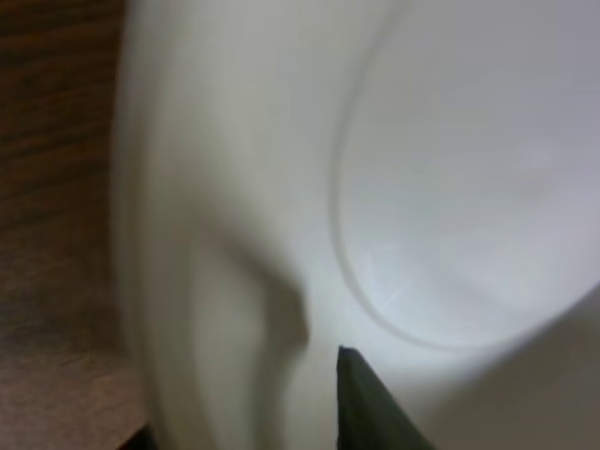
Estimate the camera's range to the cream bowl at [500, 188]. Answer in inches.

4.1

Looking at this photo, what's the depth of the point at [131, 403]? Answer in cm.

9.8

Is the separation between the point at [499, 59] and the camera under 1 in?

No

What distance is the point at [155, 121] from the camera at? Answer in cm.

7.2

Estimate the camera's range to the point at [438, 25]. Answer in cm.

8.4

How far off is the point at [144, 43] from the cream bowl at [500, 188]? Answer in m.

0.088

